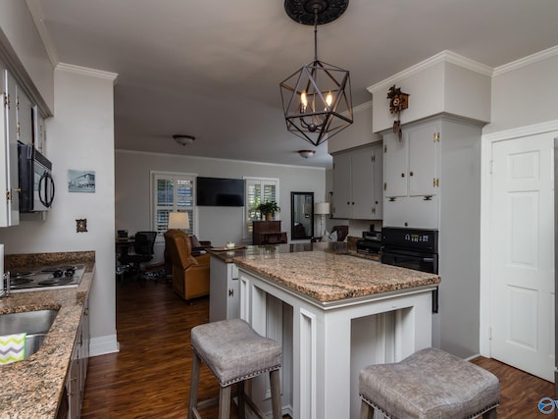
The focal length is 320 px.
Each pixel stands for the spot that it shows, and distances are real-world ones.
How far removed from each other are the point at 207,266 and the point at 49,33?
129 inches

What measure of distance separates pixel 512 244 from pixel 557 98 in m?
1.22

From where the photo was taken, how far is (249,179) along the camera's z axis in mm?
8163

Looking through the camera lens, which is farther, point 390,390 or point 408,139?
point 408,139

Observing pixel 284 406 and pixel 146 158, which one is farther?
pixel 146 158

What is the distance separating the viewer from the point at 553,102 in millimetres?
2465

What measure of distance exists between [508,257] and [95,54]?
12.8 ft

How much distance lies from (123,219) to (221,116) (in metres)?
3.78

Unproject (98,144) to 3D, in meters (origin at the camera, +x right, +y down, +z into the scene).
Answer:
(-1.64, -0.59, 2.92)

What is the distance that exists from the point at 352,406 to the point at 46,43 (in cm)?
324

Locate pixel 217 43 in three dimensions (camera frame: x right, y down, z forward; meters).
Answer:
(-0.47, -1.26, 2.42)

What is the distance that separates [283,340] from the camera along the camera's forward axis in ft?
6.64

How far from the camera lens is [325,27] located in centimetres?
220

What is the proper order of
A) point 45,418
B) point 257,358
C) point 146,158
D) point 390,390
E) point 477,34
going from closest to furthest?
point 45,418 → point 390,390 → point 257,358 → point 477,34 → point 146,158

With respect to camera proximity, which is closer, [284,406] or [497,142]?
[284,406]

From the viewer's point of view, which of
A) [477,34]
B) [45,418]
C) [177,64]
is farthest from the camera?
[177,64]

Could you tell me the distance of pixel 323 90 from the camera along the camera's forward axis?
11.2 ft

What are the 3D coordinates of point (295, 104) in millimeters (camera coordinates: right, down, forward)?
(204, -1275, 3862)

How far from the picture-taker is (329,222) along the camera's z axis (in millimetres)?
9273

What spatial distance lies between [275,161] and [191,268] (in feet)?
13.8

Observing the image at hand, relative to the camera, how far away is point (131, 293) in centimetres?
515

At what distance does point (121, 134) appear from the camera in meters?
5.36

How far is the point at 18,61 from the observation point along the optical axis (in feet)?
5.54
